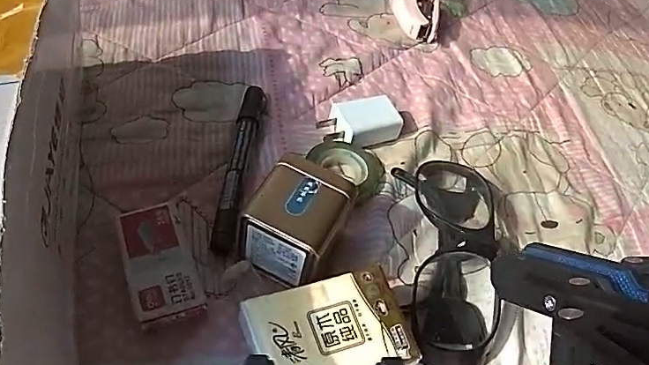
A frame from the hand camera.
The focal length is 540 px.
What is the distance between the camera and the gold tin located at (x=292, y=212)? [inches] Estimated at 11.0 inches.
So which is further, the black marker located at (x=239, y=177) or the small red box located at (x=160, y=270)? It's the black marker.
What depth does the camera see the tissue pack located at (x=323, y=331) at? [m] The camera is 0.254 meters from the tissue pack located at (x=323, y=331).
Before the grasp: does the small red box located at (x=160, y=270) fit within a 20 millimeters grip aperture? No
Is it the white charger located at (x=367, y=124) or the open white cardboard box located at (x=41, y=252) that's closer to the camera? The open white cardboard box is the nearer one.
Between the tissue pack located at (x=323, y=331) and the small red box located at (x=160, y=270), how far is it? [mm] Just about 95 millimeters.
